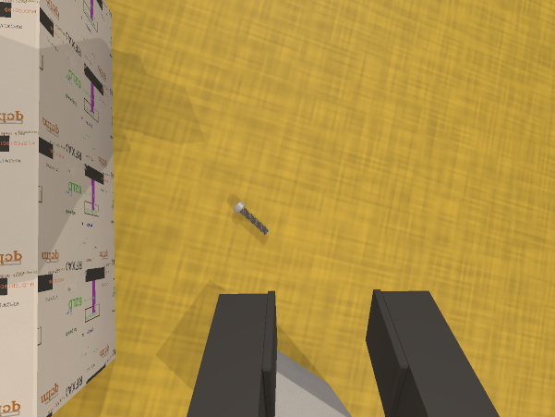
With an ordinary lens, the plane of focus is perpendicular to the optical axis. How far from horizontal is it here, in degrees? 11
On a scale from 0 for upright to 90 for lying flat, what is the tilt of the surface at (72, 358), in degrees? 0
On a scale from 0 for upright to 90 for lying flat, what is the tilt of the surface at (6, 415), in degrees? 90
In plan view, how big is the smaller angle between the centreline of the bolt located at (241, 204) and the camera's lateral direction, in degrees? 42
